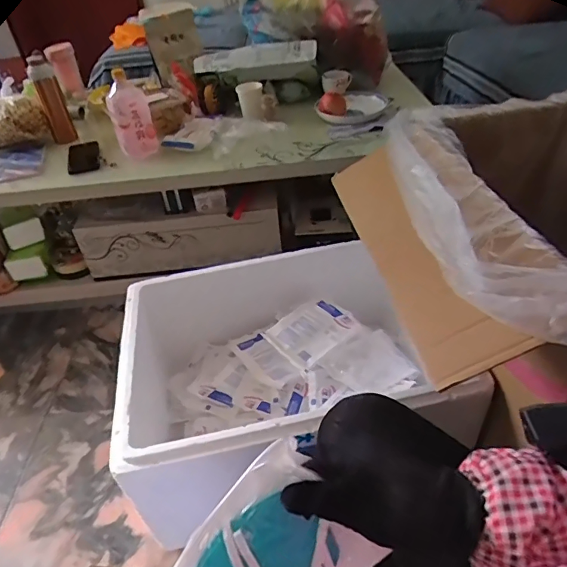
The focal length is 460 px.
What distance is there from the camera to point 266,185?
3.720 feet

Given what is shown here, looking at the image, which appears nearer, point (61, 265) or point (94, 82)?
point (61, 265)

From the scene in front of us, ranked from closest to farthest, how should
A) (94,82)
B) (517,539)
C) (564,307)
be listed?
(517,539) < (564,307) < (94,82)

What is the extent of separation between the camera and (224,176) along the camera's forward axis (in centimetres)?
111.5

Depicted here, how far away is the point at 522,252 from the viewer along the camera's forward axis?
1.816ft

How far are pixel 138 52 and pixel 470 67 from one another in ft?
4.22

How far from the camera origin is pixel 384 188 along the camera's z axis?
0.73 meters

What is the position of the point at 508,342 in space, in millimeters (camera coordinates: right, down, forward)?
(239, 63, 489)

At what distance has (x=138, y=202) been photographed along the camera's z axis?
1165 mm

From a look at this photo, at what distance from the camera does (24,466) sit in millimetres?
1001

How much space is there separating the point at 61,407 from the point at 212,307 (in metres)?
0.45

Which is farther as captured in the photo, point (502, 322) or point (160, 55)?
point (160, 55)

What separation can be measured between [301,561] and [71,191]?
1062 millimetres

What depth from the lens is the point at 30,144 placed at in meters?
1.25

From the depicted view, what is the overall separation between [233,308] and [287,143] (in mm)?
416

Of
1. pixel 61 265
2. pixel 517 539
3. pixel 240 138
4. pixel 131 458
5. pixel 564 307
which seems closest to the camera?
pixel 517 539

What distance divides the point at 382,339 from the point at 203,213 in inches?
21.28

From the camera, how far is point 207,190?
1128mm

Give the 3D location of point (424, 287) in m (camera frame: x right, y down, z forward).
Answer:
(0.183, 0.006, 0.598)

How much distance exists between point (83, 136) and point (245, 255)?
0.67 m

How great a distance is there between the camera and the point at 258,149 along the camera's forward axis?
111.4cm

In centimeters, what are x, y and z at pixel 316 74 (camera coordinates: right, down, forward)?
(8.9, -55.9, 123.4)

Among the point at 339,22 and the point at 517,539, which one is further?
the point at 339,22
